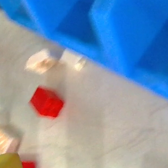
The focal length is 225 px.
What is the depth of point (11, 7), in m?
0.396
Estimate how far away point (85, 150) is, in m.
0.293
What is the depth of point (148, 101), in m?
0.254
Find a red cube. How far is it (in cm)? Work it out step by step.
Location: (46, 102)
Opposite edges: (33, 95), (60, 110)
Span in the image = √((60 - 33)² + (110 - 95)²) = 31 px
Real span ≈ 4.7 cm
Distance = focal length · real span / span in the image = 225 · 4.7 / 31 = 34.1 cm
